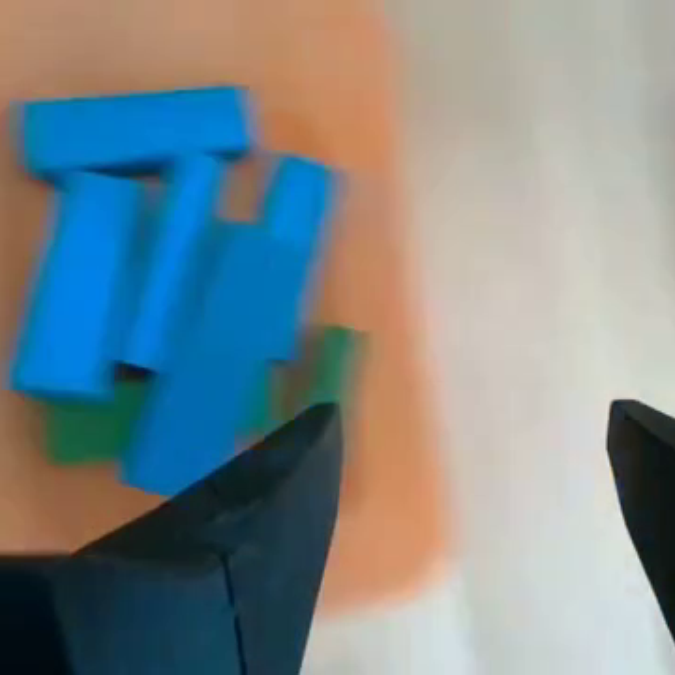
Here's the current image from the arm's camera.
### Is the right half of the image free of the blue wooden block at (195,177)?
yes

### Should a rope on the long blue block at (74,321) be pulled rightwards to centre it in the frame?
yes

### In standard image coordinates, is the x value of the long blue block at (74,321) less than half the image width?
yes

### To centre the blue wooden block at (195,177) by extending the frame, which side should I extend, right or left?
left

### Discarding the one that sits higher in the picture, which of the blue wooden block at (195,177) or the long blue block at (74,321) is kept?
the long blue block

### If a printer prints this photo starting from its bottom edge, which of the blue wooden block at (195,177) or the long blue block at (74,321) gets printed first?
the long blue block

